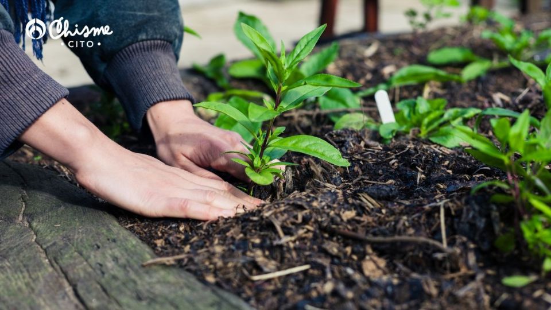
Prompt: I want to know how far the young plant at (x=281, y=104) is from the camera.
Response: 86.4 centimetres.

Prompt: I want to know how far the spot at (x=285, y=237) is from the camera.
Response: 80.6 centimetres.

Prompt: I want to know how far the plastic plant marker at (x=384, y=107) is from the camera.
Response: 107.5 centimetres.

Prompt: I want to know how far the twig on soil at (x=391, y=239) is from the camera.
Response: 78.6 centimetres.

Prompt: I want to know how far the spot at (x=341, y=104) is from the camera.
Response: 116.6 centimetres.

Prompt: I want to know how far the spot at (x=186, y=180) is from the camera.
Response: 91.9 centimetres.

